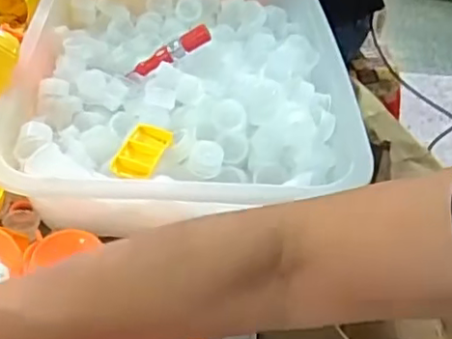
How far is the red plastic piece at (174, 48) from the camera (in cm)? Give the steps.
Endpoints: (128, 76), (209, 29)
Physical size: about 9.2 cm
Apparent size = sqrt((209 - 128)^2 + (76 - 29)^2) = 94 px
Focal length: about 630 px
Depth = focal length * physical size / apparent size = 630 * 9.2 / 94 = 61.7 cm
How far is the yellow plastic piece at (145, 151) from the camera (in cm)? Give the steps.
Endpoints: (158, 126), (125, 178)
Physical size: about 5.0 cm
Apparent size = sqrt((158 - 125)^2 + (178 - 126)^2) = 62 px
Depth = focal length * physical size / apparent size = 630 * 5.0 / 62 = 50.8 cm
